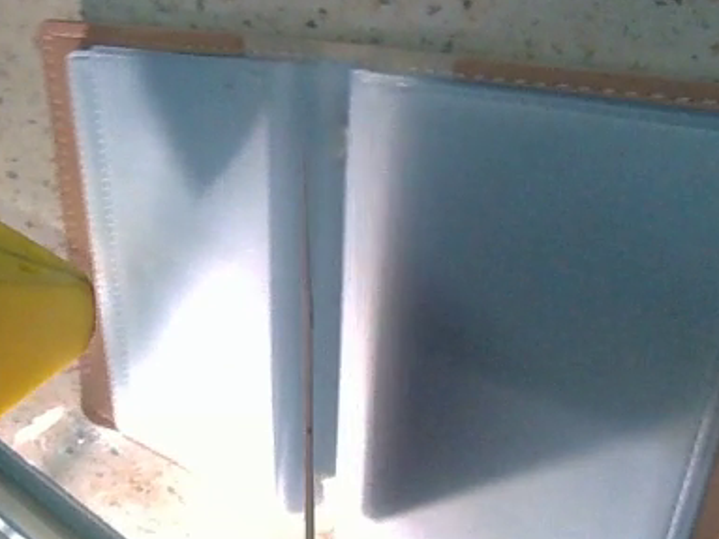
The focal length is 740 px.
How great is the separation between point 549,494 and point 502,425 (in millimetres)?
14

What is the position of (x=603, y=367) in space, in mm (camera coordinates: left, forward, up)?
(-36, 112, -15)

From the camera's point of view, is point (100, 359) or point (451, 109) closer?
point (451, 109)

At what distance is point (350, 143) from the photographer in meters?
0.128

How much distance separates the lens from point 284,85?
0.431 feet

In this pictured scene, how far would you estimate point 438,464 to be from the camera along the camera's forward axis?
13.5 cm

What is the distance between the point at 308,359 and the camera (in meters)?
0.144

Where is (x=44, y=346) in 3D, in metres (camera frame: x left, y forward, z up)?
(0.060, 0.136, -0.015)

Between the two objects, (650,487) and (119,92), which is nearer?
(650,487)

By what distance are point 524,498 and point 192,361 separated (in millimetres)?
80

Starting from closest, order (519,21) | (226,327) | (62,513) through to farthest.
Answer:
(519,21), (226,327), (62,513)

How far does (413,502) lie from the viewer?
0.140 metres

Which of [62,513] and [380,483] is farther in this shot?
[62,513]

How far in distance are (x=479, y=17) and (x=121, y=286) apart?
0.357 feet

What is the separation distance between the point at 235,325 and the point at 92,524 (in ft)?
0.450

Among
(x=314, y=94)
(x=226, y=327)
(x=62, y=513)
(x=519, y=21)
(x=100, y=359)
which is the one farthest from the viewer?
(x=62, y=513)

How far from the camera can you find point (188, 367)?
16.8cm

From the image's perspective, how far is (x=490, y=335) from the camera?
0.122 m

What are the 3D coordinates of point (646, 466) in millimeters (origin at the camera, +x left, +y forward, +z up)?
(-43, 112, -30)

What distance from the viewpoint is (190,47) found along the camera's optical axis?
0.475ft

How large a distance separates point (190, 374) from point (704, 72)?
0.120 metres

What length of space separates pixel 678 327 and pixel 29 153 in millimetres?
161

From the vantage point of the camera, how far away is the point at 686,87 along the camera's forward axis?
0.099 meters
